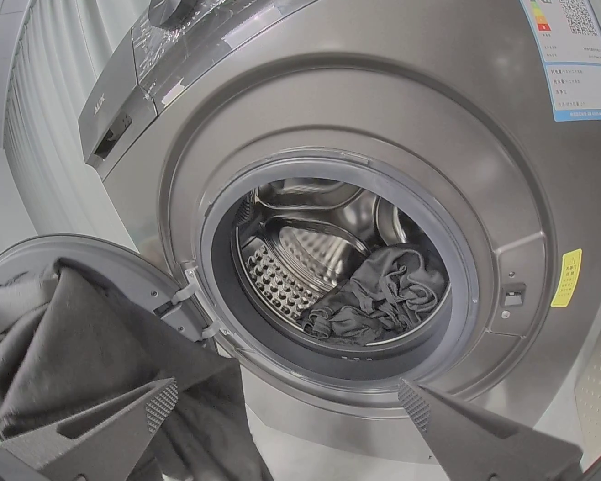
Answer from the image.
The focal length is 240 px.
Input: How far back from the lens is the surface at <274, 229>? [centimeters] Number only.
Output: 62.3
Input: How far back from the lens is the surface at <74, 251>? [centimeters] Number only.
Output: 23.2
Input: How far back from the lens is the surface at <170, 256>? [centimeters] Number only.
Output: 32.9
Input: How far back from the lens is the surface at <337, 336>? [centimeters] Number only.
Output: 38.4
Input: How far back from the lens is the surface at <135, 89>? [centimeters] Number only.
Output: 19.2
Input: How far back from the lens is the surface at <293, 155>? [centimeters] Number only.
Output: 19.1
